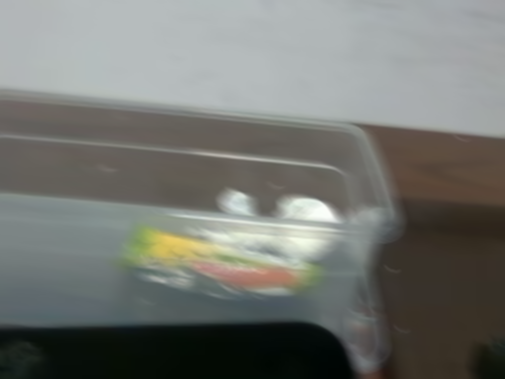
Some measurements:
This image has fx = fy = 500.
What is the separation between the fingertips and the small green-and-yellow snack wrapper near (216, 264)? Estimated at 6.6 inches.
